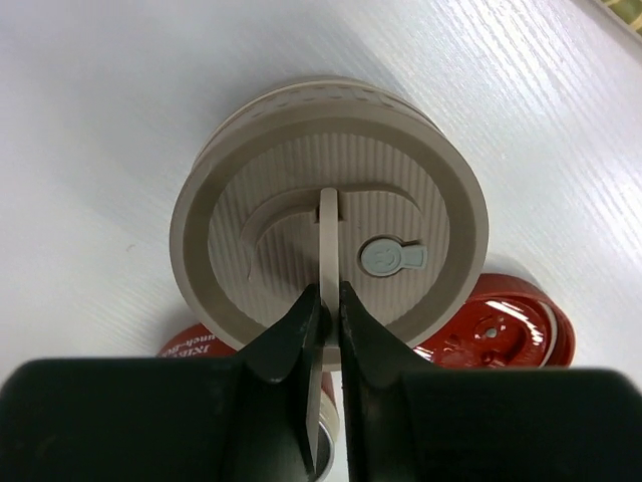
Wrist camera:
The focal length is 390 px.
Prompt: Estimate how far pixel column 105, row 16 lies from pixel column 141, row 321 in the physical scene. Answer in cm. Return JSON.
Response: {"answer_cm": 15.7}

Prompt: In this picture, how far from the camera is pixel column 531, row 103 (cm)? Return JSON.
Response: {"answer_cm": 18.1}

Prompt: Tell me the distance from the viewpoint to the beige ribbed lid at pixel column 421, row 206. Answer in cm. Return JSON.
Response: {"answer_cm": 13.9}

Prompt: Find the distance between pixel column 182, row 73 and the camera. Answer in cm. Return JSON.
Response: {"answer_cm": 16.6}

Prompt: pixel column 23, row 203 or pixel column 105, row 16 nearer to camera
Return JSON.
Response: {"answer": "pixel column 105, row 16"}

